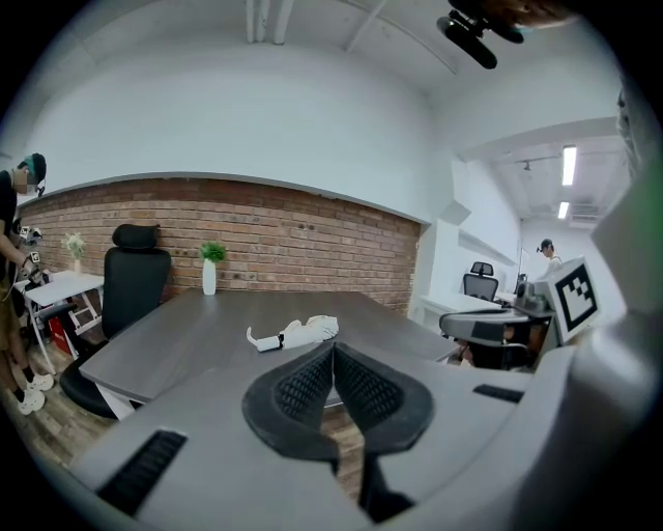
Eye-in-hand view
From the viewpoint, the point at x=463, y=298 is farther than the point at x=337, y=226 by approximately nineteen centimetres.
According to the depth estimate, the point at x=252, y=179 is eighty centimetres from the camera.
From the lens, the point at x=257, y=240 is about ninety-three centimetres away.
